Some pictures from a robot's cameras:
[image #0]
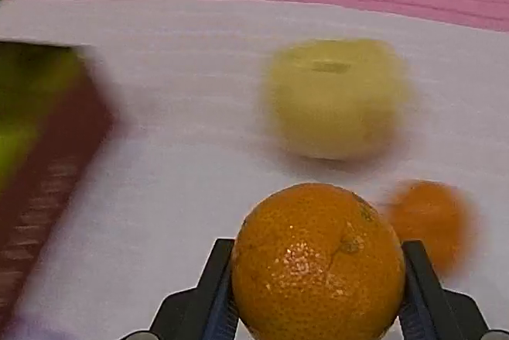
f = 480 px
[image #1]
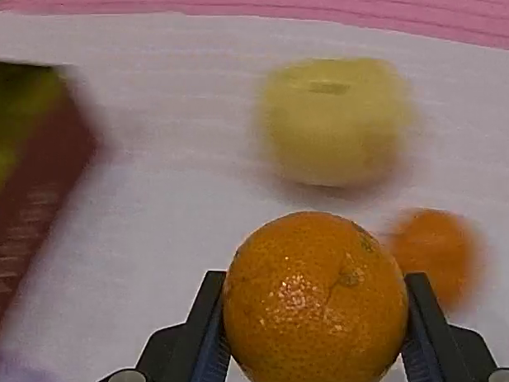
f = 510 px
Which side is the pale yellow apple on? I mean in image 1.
right

